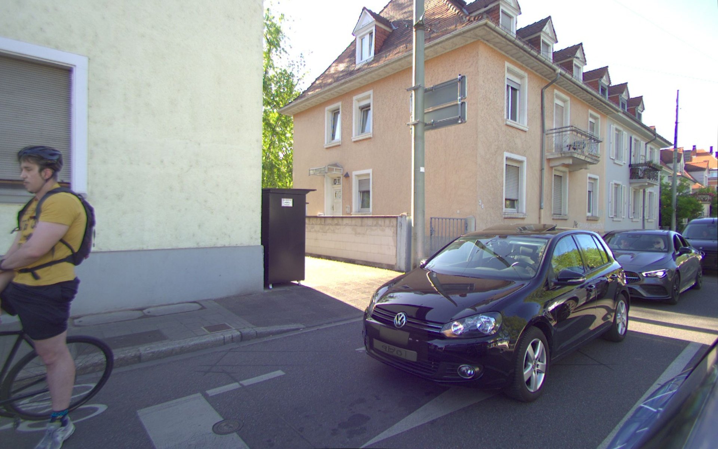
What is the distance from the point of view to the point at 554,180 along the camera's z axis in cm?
1585

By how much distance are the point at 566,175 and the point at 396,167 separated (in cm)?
830

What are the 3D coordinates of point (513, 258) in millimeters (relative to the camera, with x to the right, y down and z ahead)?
(2195, 505, 5130)

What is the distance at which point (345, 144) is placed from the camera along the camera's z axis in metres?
17.4

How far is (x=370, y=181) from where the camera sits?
52.7 ft

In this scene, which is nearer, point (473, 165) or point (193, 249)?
point (193, 249)

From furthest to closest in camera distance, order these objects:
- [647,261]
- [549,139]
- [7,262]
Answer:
[549,139], [647,261], [7,262]

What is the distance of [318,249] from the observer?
1307cm

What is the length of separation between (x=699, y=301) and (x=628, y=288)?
1346 mm

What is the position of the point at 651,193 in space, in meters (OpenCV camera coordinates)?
(20.84, -1.81, 26.02)

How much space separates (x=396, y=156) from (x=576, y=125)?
7121 mm

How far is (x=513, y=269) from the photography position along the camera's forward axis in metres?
5.07

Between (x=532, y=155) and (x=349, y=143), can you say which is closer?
(x=532, y=155)

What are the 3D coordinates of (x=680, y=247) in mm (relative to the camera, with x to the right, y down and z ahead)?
(7312, 582, 8328)

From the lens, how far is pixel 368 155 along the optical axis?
52.9 feet

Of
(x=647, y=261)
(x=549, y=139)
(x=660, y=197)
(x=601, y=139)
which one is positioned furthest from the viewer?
(x=660, y=197)

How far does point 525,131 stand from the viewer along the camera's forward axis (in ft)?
46.2

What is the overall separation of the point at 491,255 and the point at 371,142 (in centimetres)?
1142

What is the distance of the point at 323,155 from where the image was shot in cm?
1872

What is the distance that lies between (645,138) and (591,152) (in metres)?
10.1

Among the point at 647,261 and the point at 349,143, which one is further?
the point at 349,143

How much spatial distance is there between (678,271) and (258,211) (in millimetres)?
8044

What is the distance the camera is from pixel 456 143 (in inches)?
501
